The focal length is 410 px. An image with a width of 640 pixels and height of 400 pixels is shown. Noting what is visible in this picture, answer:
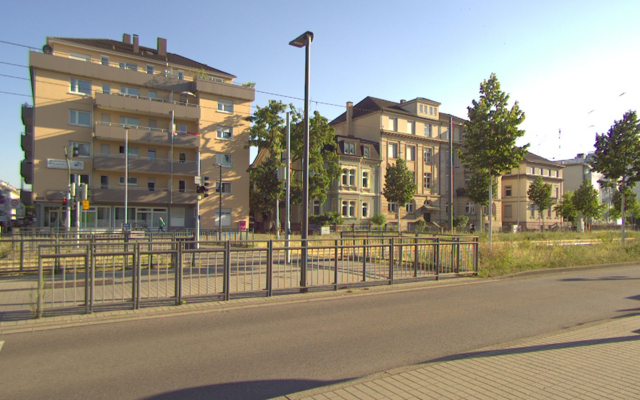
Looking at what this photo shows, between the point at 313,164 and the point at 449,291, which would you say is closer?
the point at 449,291

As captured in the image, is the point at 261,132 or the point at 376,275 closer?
the point at 376,275

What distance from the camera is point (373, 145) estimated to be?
56.6 meters

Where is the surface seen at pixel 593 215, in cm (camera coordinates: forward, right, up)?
(8046, 5186, -286)

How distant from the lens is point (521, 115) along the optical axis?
44.7 feet

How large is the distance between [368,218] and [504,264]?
43.9m

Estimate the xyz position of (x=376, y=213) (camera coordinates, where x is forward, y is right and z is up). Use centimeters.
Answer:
(5550, 755, -169)

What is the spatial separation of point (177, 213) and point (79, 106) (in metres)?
12.9

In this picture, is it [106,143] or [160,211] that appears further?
[160,211]

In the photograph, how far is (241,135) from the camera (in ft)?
143

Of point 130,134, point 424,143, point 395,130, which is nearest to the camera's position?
point 130,134

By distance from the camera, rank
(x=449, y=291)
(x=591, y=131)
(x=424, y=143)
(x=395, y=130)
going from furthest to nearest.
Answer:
(x=424, y=143)
(x=395, y=130)
(x=591, y=131)
(x=449, y=291)

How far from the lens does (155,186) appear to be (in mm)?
39683

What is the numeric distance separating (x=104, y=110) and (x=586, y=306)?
4014 cm

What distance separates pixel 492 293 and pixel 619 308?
1.89m

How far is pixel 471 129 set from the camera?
42.7 ft

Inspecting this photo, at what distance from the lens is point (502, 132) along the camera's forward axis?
516 inches

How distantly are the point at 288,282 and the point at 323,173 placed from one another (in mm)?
34286

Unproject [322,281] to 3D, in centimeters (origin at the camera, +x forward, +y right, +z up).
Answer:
(853, 5, -165)

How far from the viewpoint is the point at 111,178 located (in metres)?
37.4

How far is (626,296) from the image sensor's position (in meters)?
8.02

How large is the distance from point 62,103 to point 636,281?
4086cm

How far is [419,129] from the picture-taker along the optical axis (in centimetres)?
6150
